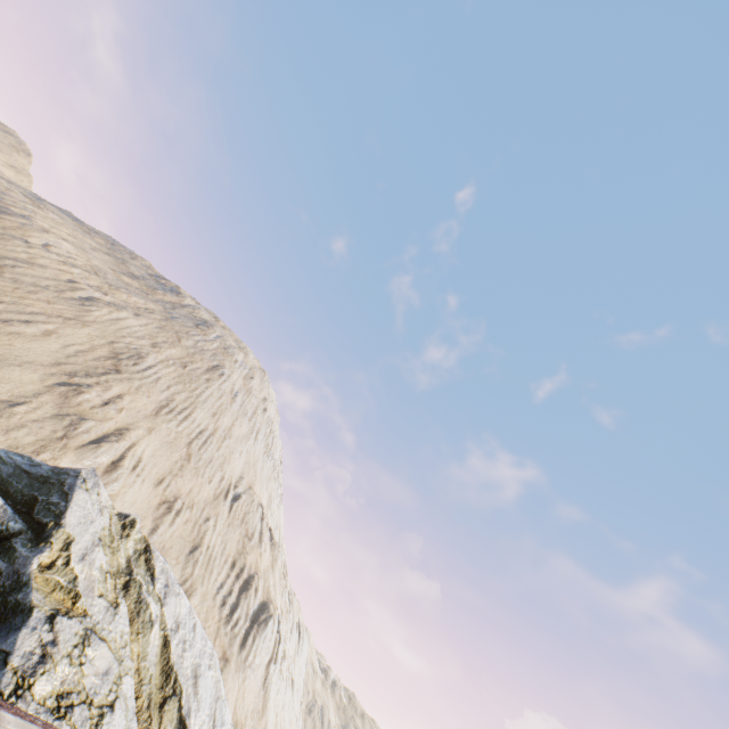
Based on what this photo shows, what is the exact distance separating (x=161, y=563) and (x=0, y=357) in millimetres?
24884

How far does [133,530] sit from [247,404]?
177ft

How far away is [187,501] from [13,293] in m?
25.7

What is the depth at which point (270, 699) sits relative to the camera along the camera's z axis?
34.6m

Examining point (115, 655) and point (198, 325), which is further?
point (198, 325)

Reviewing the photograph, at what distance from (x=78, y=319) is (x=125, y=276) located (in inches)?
1016

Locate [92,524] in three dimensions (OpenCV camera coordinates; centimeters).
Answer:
(-993, 585, 1333)

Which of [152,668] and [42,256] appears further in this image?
[42,256]

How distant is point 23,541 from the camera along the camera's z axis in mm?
11375

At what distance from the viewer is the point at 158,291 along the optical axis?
222ft

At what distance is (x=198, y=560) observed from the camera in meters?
35.4

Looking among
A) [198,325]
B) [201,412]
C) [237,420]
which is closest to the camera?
[201,412]

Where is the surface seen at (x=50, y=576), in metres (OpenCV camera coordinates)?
(-9.69, 6.56, 11.26)

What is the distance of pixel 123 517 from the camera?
15.4 metres

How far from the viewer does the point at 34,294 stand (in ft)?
118

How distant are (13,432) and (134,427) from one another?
479 inches

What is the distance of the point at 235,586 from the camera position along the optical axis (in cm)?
3841

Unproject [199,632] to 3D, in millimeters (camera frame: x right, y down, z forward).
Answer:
(-7087, 11551, 15695)

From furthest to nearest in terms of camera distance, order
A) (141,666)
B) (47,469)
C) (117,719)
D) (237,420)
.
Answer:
(237,420) → (47,469) → (141,666) → (117,719)

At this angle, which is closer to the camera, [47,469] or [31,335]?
[47,469]

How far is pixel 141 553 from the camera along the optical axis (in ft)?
50.1

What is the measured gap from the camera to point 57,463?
2648 centimetres

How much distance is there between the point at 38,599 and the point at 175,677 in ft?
19.9
